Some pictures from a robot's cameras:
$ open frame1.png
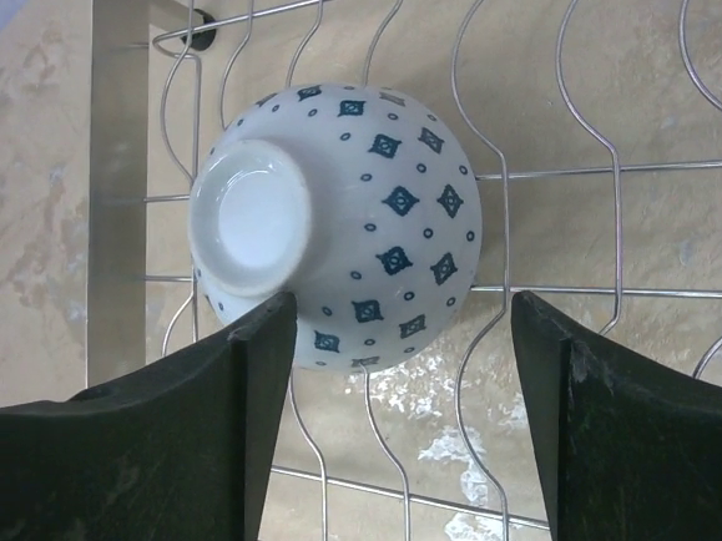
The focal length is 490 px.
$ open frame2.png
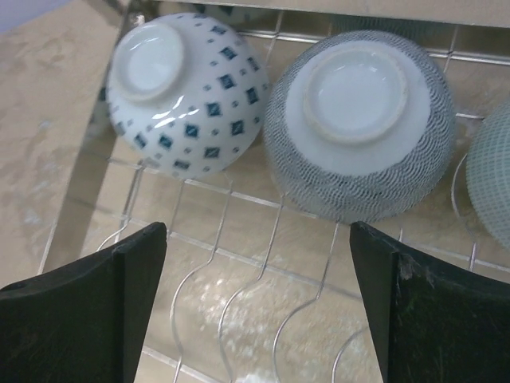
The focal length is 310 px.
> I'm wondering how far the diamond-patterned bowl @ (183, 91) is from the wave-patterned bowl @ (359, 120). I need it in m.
0.097m
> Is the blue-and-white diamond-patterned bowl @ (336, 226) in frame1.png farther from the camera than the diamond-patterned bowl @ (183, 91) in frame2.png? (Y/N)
N
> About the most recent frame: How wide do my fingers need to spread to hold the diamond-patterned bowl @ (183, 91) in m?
0.099m
